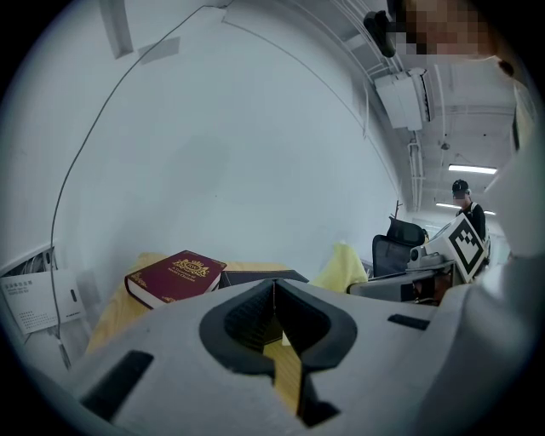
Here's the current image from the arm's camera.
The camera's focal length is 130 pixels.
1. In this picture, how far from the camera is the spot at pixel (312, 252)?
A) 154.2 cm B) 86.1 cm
B) 86.1 cm
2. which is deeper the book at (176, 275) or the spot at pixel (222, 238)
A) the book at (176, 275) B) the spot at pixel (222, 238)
B) the spot at pixel (222, 238)
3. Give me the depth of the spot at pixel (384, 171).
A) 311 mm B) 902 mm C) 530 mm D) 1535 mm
D) 1535 mm
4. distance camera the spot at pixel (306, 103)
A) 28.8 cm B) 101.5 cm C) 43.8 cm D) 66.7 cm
D) 66.7 cm
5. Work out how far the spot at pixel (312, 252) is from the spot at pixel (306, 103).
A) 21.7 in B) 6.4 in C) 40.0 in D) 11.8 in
C) 40.0 in
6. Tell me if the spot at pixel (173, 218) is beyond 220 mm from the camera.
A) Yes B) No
A) Yes
